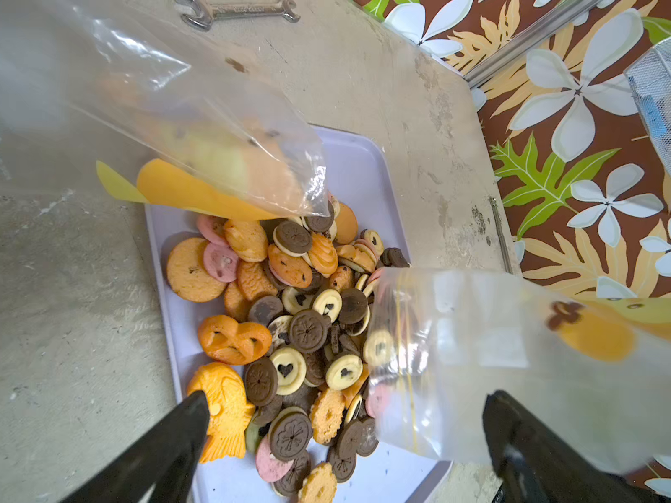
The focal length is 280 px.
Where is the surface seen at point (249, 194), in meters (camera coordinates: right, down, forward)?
(-0.047, -0.030, 0.157)

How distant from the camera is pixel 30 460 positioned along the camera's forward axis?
149 millimetres

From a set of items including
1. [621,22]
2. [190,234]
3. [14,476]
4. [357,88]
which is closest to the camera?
[14,476]

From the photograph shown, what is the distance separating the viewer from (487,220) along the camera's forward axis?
1.877ft

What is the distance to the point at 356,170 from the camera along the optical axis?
34.3cm

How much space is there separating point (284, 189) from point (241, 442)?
0.162 meters

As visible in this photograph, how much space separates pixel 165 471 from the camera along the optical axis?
0.076 meters

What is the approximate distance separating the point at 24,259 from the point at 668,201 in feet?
2.798

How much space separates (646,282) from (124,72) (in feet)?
2.644

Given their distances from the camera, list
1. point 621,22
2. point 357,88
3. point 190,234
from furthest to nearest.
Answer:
point 621,22 > point 357,88 > point 190,234

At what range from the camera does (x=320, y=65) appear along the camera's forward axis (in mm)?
350

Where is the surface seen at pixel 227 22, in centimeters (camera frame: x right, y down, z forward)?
(-10.5, -20.9, 27.8)

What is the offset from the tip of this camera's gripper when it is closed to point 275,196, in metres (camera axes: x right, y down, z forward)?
(-0.038, -0.079, 0.065)

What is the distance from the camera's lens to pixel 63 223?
0.175 metres

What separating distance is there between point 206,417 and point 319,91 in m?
0.336

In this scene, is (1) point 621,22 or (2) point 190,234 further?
(1) point 621,22

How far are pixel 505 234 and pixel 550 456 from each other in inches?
25.39

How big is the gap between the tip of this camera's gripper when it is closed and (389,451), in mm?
241

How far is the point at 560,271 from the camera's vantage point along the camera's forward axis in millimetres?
625

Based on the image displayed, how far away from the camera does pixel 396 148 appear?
1.361ft

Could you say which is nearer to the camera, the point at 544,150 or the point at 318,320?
the point at 318,320

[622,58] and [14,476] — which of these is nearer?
[14,476]

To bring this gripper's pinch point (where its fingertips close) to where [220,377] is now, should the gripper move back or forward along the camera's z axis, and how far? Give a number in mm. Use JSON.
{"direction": "forward", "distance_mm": 94}

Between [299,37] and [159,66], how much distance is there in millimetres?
276

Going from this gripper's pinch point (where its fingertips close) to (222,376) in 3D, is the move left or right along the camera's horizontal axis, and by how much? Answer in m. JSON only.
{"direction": "left", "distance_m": 0.079}

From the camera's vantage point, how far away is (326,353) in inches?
9.14

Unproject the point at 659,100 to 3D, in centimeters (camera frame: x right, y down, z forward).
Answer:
(50.2, -21.9, 40.8)
